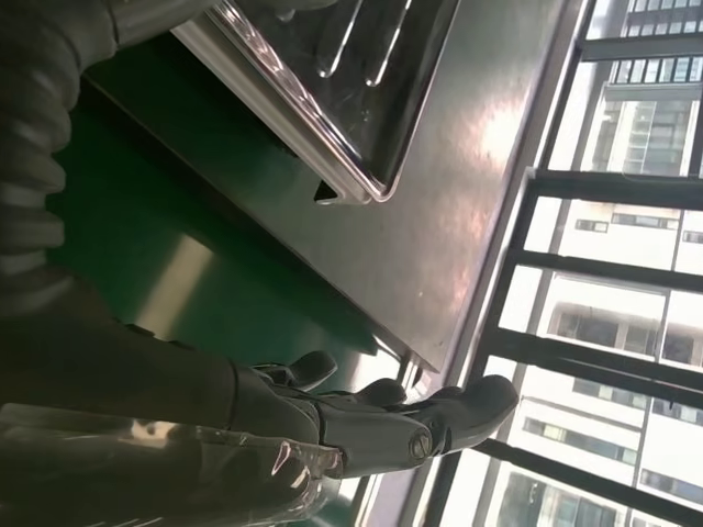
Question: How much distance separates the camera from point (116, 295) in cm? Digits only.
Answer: 30

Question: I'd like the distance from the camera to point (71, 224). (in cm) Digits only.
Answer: 27

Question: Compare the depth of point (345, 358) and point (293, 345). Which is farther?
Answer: point (345, 358)

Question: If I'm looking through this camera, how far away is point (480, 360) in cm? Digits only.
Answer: 289

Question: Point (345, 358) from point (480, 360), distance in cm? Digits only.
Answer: 256

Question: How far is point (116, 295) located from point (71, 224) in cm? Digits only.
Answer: 5

